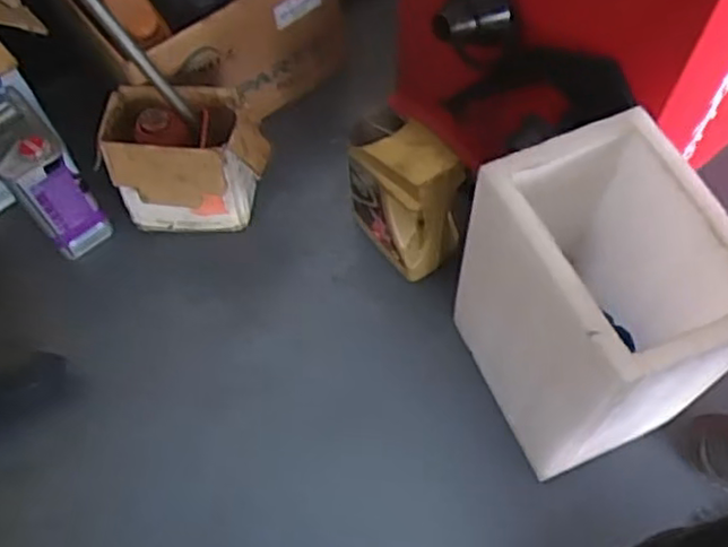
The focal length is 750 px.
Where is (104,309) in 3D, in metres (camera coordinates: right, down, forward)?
(-0.416, 0.057, 1.199)

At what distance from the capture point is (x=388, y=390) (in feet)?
3.830

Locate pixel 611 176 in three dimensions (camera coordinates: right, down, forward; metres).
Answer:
(0.306, -0.120, 0.927)

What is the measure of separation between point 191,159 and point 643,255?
2.124ft

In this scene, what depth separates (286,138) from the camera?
1.391 meters

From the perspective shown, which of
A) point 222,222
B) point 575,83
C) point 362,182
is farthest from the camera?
point 222,222

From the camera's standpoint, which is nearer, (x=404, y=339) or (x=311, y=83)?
(x=404, y=339)

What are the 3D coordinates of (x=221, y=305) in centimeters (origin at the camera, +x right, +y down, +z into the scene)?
(-23.7, 5.3, 124.1)

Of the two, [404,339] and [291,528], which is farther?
[404,339]

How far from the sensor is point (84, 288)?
120.3 centimetres

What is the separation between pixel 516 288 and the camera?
2.834 feet

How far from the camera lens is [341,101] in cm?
145.0

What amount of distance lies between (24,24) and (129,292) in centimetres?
43.7

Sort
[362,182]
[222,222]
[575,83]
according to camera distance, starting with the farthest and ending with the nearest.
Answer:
1. [222,222]
2. [362,182]
3. [575,83]

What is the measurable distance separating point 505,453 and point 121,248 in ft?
2.385

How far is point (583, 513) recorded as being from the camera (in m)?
1.038

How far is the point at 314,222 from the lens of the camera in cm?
133.6

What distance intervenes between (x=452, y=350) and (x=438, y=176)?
11.99 inches

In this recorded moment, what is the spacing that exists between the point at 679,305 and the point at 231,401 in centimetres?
66.4

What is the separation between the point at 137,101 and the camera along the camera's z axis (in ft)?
3.752

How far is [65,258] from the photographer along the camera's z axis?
4.022 ft

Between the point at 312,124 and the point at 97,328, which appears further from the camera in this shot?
the point at 312,124

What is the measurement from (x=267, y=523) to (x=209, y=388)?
0.229 meters
